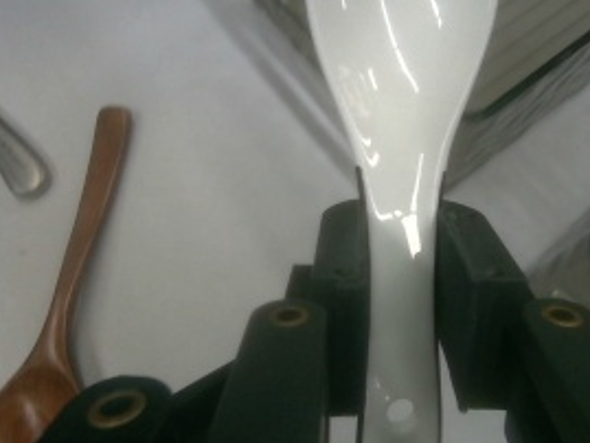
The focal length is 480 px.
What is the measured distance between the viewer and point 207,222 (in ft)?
0.729

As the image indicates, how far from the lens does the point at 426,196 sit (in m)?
0.085

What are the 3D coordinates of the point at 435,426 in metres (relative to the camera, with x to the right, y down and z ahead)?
(0.026, 0.037, 0.085)

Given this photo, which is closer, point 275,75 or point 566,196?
point 566,196

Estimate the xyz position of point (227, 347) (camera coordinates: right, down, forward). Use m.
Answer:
(-0.027, 0.052, 0.206)

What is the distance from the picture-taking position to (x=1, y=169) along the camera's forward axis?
24.0 cm

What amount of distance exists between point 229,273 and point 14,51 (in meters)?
0.166

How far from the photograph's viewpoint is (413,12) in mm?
85

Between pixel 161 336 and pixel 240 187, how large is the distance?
73 millimetres

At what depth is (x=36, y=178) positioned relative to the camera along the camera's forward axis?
0.235 m

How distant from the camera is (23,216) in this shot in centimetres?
23.4

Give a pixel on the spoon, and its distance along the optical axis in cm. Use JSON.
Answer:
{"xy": [400, 84], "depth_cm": 8.6}

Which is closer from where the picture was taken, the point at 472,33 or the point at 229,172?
the point at 472,33

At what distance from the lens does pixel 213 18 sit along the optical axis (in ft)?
0.833

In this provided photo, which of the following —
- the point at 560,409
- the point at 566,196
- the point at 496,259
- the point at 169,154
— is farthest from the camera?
the point at 169,154

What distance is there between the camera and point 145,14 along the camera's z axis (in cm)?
25.9

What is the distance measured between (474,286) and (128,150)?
20.4cm

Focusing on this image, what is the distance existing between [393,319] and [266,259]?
0.436 ft
